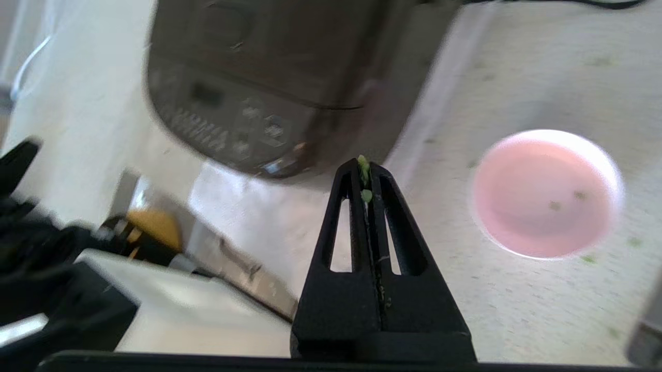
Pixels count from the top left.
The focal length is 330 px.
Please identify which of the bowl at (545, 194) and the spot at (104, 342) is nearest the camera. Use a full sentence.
In this photo, of the bowl at (545, 194) and the spot at (104, 342), the one closer to the camera is the spot at (104, 342).
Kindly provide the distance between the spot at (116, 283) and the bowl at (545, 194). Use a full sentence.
A string stretched from the spot at (116, 283) to the bowl at (545, 194) would measure 0.406 m.
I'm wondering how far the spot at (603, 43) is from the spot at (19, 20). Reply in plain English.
Straight-line distance, the spot at (19, 20) to the spot at (603, 43): 1.262 m.
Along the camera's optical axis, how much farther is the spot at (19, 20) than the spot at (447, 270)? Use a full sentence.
Relative to the camera, the spot at (19, 20) is deeper than the spot at (447, 270) by 0.501 m.
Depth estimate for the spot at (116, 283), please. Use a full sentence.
The picture puts the spot at (116, 283) at a depth of 0.275 m.
